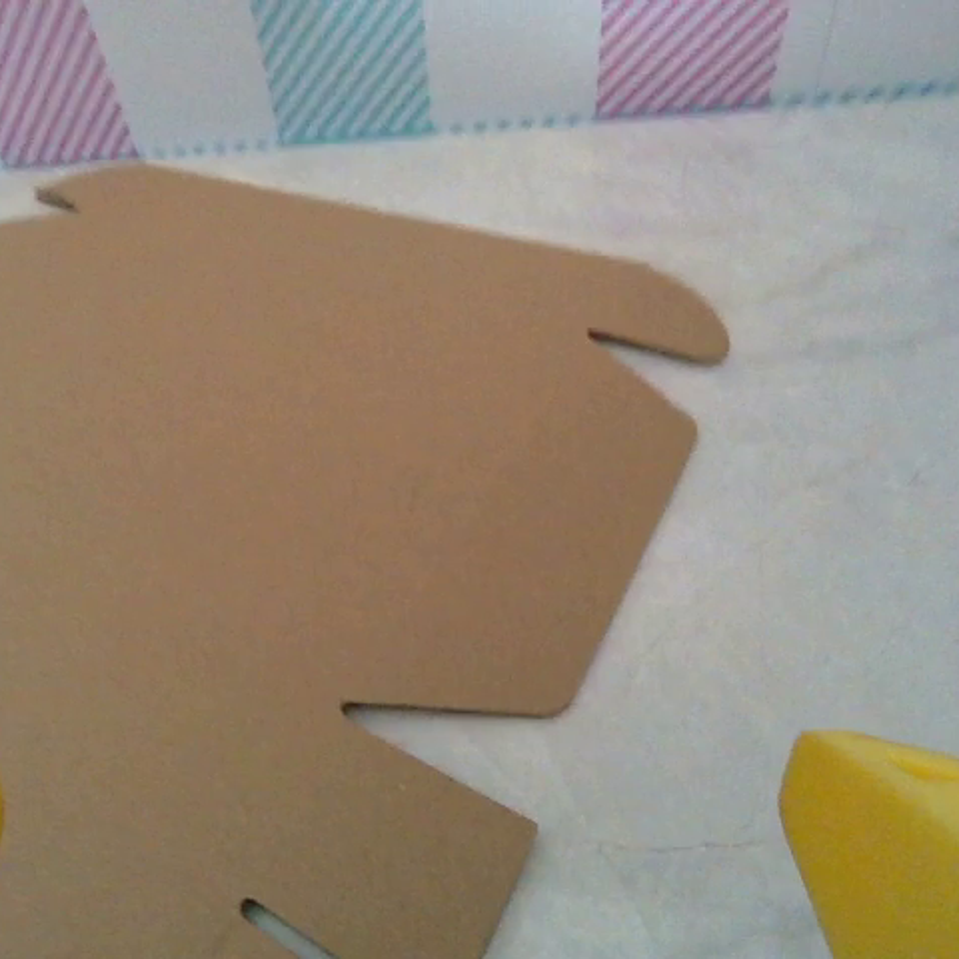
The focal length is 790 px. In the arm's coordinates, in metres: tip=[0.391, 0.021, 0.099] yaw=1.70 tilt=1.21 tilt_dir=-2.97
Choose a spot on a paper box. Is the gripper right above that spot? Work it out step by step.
Paper box: at (206, 560)
Where the gripper would land: below the picture
Gap right in the picture ≈ -0.065 m
Gap up in the picture ≈ 0.108 m
Picture right, in the arm's axes = (cos(yaw), sin(yaw)) = (cos(1.70), sin(1.70)) = (-0.129, 0.992)
Picture up, in the arm's axes = (-sin(yaw), cos(yaw)) = (-0.992, -0.129)
Move = gap right · picture right + gap up · picture up = -0.065 · (-0.129, 0.992) + 0.108 · (-0.992, -0.129) = (-0.099, -0.078) m
Target = tip + move = (0.391, 0.021) + (-0.099, -0.078) = (0.292, -0.057) m
Length of the move = √((-0.099)² + (-0.078)²) = 0.126 m
Lined up (within 0.02 m)? 0.126 ≥ 0.02, so no
